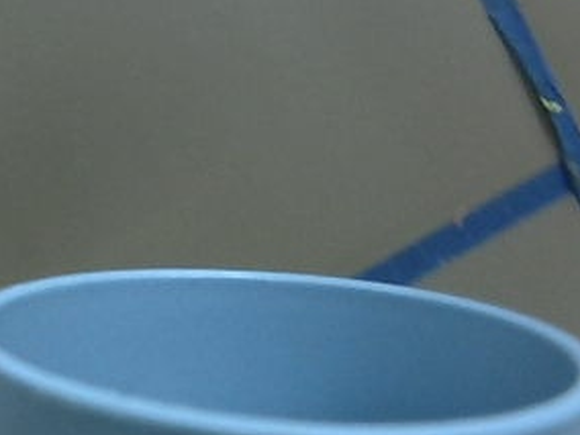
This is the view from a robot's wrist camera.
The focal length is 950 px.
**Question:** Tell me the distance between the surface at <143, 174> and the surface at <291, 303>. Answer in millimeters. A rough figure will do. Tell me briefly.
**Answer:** 84 millimeters or so.

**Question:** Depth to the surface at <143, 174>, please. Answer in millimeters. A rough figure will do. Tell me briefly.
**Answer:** Maybe 247 millimeters.

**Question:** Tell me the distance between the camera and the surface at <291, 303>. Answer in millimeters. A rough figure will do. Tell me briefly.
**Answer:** Depth: 178 millimeters.

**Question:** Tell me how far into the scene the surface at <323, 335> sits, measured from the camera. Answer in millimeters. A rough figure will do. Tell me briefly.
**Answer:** It's about 177 millimeters away.

